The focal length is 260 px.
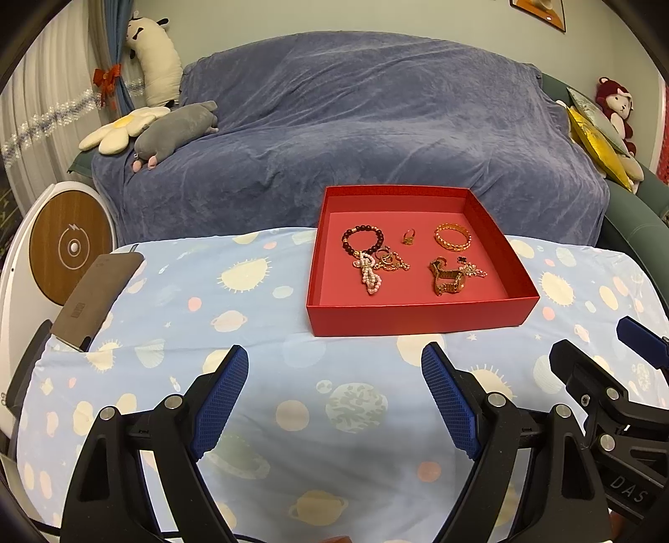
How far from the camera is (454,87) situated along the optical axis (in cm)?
83.6

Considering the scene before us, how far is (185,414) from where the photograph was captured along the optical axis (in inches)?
2.50

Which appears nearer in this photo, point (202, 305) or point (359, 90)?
point (202, 305)

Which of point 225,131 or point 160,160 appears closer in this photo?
point 160,160

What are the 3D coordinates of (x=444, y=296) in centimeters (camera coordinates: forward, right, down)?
(28.2, 12.5, 1.8)

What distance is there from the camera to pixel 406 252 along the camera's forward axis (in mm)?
341

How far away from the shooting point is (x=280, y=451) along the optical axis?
0.18 metres

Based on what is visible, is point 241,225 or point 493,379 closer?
point 493,379

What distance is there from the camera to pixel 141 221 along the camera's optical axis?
0.82 meters

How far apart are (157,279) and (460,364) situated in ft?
1.37

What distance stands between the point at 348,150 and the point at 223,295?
23.25 inches

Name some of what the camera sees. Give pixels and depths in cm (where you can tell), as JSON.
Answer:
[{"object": "dark bead bracelet", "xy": [362, 239]}, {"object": "shallow red box", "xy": [417, 317], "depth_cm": 22.9}, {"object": "small gold brooch", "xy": [474, 269], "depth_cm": 30.6}, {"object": "gold watch", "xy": [450, 279], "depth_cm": 29.6}, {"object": "gold bangle", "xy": [452, 236]}, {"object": "brown phone-like slab", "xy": [98, 299]}]

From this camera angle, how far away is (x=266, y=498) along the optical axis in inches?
5.76

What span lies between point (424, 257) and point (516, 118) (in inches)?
44.09

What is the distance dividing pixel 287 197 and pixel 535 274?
689mm

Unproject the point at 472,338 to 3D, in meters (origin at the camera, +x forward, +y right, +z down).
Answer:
(0.240, 0.143, 0.060)

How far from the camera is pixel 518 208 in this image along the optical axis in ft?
2.26

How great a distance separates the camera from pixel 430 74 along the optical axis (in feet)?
2.70
